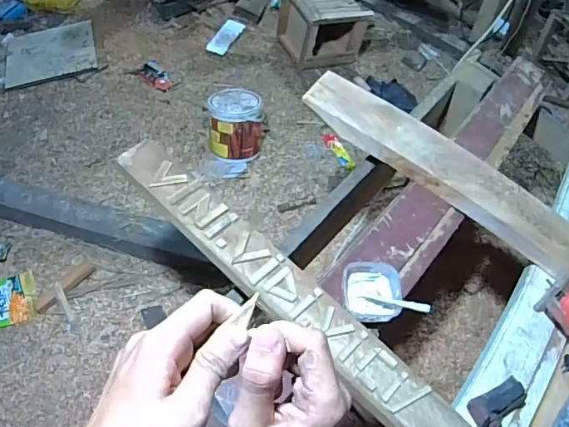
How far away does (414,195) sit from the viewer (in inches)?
37.94

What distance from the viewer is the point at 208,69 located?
2.050 metres

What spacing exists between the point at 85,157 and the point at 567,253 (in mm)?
1495

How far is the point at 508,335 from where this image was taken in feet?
2.705

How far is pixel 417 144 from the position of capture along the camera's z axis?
38.48 inches

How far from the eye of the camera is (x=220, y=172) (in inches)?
65.17

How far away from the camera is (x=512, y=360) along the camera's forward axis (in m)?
0.797

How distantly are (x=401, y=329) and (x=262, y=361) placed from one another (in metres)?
1.158

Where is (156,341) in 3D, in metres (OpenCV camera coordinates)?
(-0.068, 0.069, 0.264)

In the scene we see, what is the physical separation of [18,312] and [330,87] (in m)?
1.033

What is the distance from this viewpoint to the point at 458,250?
1582 millimetres

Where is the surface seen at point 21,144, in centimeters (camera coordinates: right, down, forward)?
(-95.1, -26.6, 169.0)

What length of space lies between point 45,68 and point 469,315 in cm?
180.4

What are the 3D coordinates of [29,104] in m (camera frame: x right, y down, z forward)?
(-0.984, -0.447, 1.806)

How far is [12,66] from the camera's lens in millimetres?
1885

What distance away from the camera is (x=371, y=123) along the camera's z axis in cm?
99.7

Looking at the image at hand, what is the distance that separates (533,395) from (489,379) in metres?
0.098
